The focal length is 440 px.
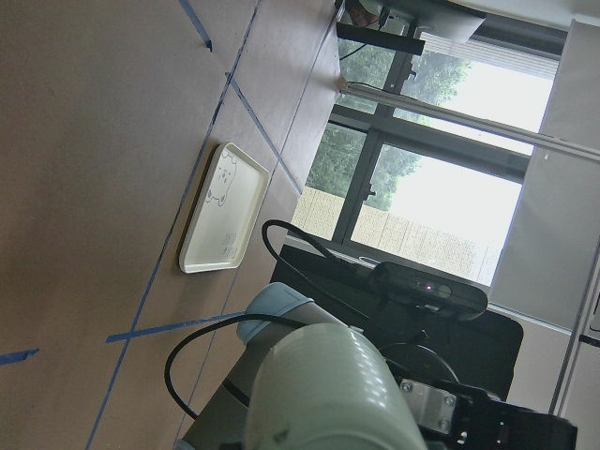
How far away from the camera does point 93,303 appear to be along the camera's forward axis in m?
0.497

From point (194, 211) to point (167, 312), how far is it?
173 mm

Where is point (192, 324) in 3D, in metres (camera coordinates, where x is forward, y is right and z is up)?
(0.836, -0.207, -0.187)

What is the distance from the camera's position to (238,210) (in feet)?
2.879

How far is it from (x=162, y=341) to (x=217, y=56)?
1.496ft

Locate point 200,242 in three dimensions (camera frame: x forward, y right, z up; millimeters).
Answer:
(736, -169, -25)

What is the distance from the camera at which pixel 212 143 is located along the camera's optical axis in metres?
0.663

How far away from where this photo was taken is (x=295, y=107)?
1032 millimetres

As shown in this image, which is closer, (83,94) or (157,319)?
(83,94)

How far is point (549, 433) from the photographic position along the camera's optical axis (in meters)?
0.275

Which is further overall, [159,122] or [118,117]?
[159,122]

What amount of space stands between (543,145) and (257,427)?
4.896ft

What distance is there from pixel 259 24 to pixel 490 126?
957 mm

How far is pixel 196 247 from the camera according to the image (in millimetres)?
730

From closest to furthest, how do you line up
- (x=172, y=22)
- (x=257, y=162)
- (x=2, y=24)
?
(x=2, y=24) < (x=172, y=22) < (x=257, y=162)

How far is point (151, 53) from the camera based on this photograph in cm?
45.1

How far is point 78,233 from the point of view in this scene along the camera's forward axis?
1.420ft

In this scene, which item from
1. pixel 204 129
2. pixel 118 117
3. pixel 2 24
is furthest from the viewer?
pixel 204 129

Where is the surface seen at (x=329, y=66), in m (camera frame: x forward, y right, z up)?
(1.228, 0.082, 0.455)

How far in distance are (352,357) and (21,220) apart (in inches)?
12.55

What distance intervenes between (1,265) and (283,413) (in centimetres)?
31.6

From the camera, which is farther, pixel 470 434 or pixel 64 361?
pixel 64 361

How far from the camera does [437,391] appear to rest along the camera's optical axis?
12.68 inches
